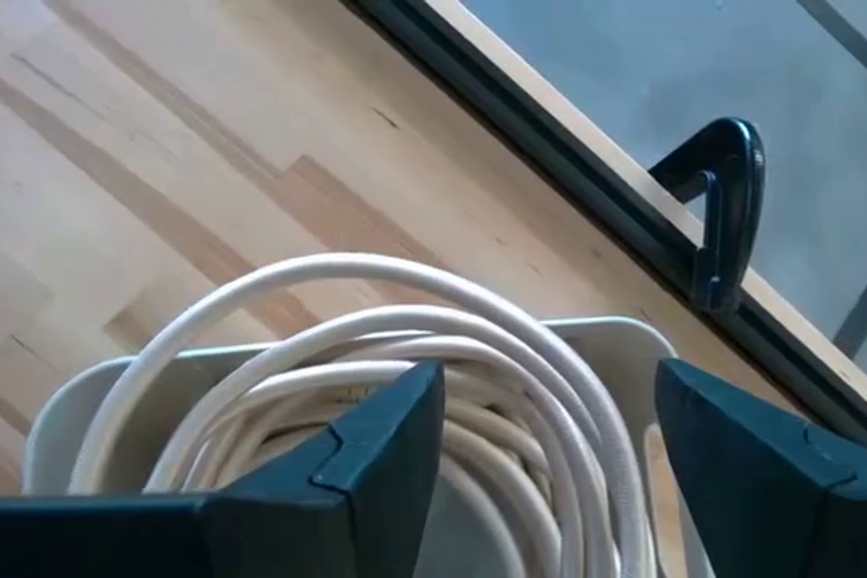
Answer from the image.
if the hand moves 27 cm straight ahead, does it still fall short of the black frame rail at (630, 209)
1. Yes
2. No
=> 2. No
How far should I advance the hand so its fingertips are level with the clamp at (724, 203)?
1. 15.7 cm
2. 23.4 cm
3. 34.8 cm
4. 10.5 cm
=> 1. 15.7 cm
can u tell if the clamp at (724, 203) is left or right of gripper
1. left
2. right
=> 2. right
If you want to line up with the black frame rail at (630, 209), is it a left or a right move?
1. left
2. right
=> 2. right
